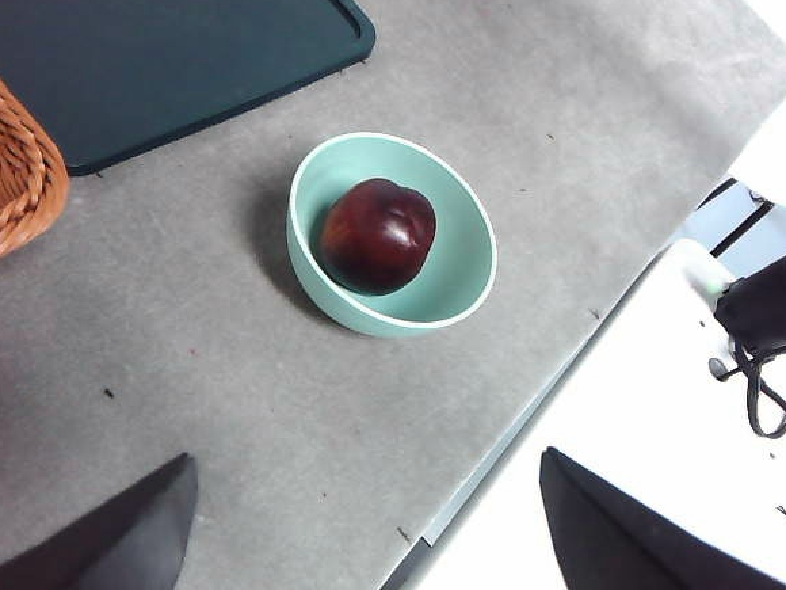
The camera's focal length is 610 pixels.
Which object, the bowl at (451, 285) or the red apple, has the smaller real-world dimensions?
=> The red apple.
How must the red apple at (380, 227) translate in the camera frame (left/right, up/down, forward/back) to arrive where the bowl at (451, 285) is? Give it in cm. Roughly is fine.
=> 4 cm to the right, 3 cm down and 4 cm forward.
